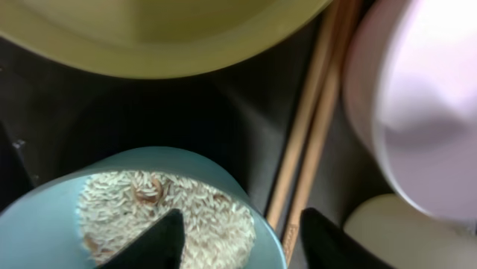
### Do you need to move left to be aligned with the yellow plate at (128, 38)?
Yep

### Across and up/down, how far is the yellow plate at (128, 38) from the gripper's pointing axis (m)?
It's 0.048 metres left and 0.064 metres up.

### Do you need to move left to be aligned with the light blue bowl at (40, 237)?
Yep

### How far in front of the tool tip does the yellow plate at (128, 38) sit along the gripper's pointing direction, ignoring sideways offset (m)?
It's 0.041 metres.

